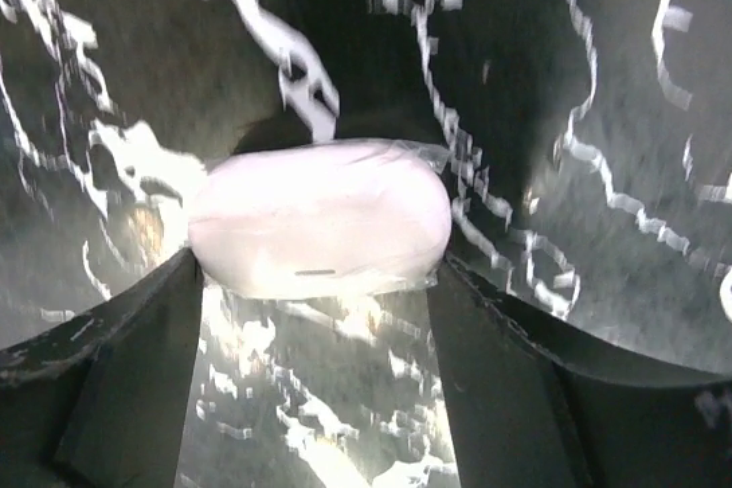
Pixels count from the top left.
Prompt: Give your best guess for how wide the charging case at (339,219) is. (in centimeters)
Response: Something like 3.7cm.

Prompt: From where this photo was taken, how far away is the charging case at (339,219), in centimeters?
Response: I'd say 12.0cm.

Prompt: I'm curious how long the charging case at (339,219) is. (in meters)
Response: 0.062m end to end.

